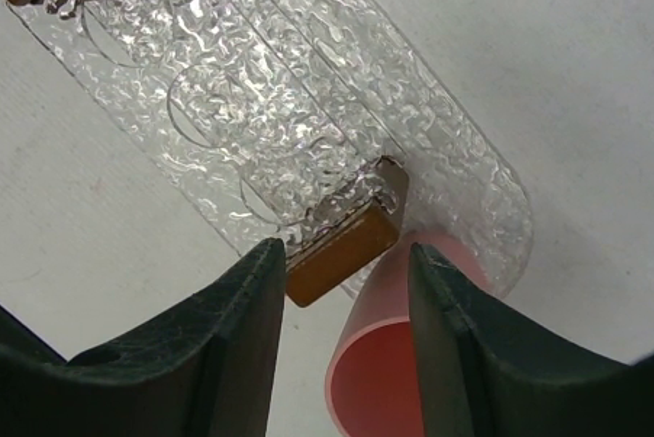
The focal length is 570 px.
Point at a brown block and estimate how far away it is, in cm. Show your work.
Pixel: (369, 230)
Endpoints: (336, 224), (375, 259)
Apparent span = √((375 - 336)² + (259 - 224)²) = 52 px
Actual span ≈ 2.2 cm
Depth = focal length × actual span / apparent span = 570 × 2.2 / 52 = 24.1 cm
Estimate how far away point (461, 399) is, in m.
0.08
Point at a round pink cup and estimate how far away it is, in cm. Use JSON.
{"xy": [373, 389], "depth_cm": 25.8}
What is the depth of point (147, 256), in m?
0.35
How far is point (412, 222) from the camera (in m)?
0.32
